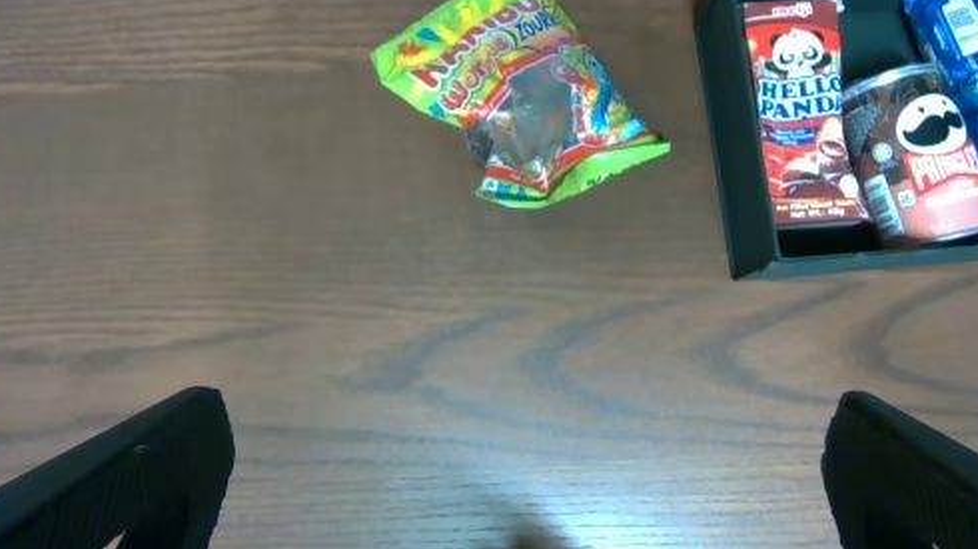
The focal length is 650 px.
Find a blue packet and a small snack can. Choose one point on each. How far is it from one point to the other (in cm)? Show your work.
Blue packet: at (963, 36), depth ≈ 39.8 cm
Small snack can: at (937, 204), depth ≈ 35.3 cm
Gap across the image ≈ 11.3 cm
Depth gap = 39.8 − 35.3 = 4.5 cm
Distance = √(gap across the image² + depth gap²) = √(11.3² + 4.5²) = 12.2 cm
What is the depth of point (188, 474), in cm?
8.5
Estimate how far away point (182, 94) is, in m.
0.474
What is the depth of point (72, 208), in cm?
45.9
